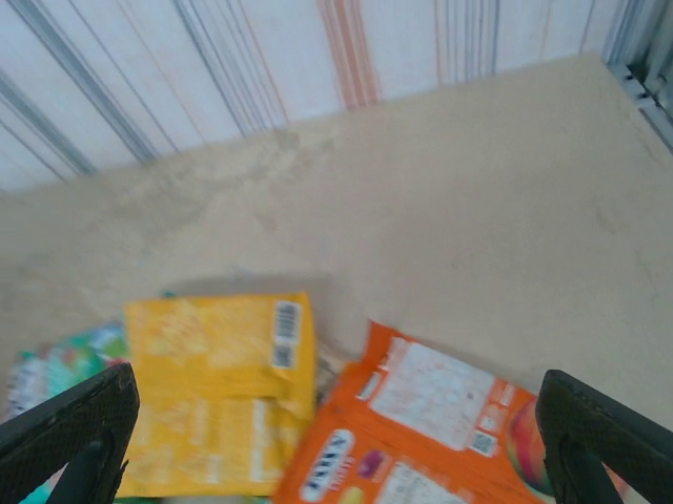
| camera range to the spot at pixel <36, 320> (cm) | 40 |
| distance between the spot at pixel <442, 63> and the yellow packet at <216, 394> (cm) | 38 |
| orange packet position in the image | <421, 431> |
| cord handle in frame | N. |
